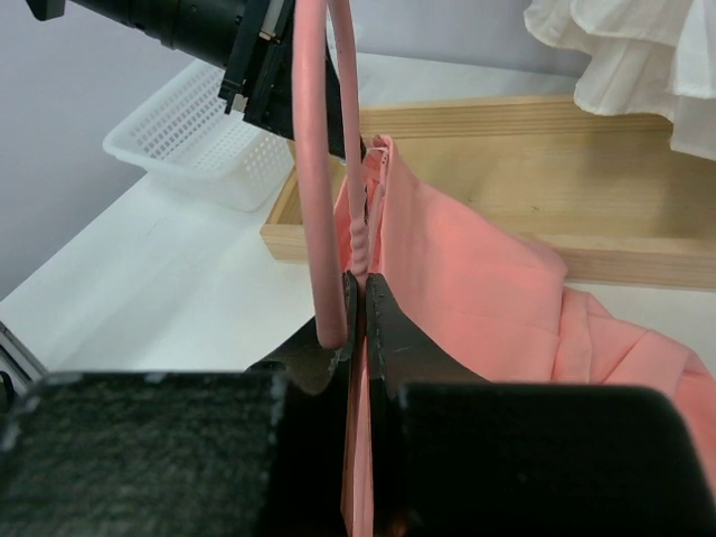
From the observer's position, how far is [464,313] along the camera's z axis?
1.133 feet

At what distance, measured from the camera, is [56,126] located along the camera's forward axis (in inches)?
25.37

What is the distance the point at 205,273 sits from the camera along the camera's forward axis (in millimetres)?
558

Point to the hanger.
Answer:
(314, 168)

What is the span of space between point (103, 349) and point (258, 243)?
22.5 cm

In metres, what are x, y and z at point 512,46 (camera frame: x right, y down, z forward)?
(0.216, -0.324, 0.625)

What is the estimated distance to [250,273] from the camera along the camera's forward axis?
538 millimetres

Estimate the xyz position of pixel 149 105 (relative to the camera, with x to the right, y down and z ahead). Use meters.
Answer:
(-0.320, -0.247, 0.649)

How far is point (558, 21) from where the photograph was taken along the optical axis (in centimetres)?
42.5

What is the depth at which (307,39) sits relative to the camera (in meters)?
0.07

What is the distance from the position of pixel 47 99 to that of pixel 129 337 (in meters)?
0.39

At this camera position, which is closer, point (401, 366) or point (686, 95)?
point (401, 366)

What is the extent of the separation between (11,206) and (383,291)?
0.74 metres

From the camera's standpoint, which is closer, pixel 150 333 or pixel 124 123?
pixel 150 333

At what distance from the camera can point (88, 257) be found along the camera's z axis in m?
0.64

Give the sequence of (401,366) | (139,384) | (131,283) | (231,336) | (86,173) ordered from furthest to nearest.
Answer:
1. (86,173)
2. (131,283)
3. (231,336)
4. (401,366)
5. (139,384)

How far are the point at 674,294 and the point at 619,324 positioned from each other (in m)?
0.10

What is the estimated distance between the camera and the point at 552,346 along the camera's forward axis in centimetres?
33.1
